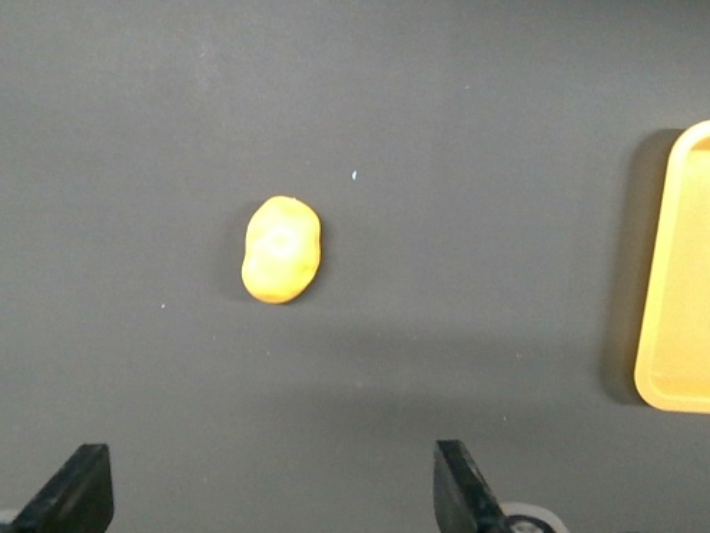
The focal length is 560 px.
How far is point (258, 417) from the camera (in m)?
0.55
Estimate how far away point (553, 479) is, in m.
0.55
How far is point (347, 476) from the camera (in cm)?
55.6
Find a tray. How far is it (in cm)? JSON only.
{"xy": [700, 341], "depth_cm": 52.5}
